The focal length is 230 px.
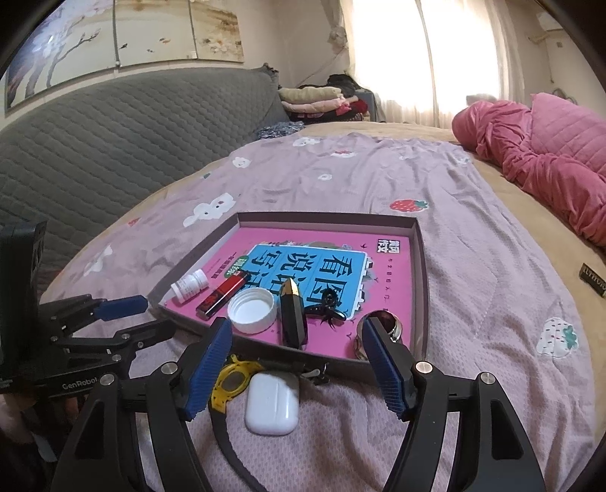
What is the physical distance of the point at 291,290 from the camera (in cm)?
23.2

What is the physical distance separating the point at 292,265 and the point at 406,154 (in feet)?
1.934

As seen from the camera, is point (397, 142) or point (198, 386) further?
point (397, 142)

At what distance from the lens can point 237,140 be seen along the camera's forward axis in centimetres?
117.7

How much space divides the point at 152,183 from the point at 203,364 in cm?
91.1

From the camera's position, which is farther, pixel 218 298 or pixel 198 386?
pixel 218 298

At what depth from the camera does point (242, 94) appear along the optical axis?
46.52 inches

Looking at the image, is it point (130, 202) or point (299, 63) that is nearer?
point (130, 202)

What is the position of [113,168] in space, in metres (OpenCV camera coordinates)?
(-0.644, -0.316, 0.578)

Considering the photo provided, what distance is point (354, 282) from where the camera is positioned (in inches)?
10.09

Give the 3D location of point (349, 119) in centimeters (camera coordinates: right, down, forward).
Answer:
(41.3, -115.3, 164.2)

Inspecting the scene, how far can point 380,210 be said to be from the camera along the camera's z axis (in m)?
0.393

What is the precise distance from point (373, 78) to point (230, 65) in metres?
1.646

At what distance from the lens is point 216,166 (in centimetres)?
85.6

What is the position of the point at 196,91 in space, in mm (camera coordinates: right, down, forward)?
(-513, -841, 865)

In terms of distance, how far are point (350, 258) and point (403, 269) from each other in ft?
0.227

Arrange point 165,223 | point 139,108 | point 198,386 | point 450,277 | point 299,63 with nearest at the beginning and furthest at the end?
point 198,386 < point 450,277 < point 165,223 < point 139,108 < point 299,63

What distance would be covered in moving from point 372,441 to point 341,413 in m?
0.035

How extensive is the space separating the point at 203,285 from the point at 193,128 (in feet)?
3.175

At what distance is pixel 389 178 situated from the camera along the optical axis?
1.631ft

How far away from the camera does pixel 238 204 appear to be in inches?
19.60

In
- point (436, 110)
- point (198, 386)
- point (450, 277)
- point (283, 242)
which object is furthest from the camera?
point (436, 110)

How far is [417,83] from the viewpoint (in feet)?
5.765
